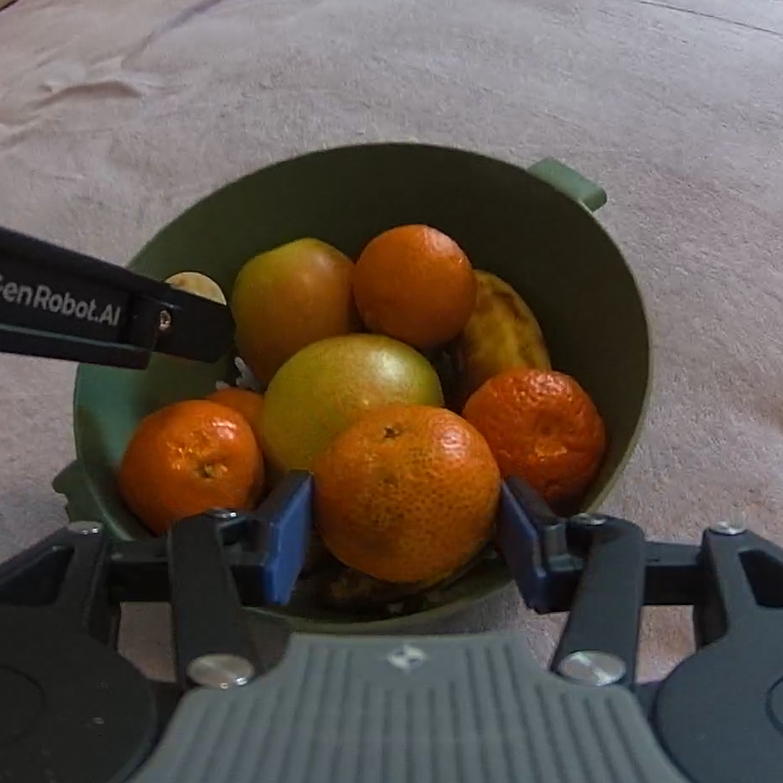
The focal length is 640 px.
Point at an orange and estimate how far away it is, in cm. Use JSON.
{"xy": [405, 484], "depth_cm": 12.6}
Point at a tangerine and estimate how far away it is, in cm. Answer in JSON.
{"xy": [194, 457], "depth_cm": 18.4}
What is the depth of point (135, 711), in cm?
4.8
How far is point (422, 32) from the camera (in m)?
0.50
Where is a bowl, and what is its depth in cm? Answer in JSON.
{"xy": [523, 225], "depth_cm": 25.2}
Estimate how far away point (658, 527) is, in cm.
22.6
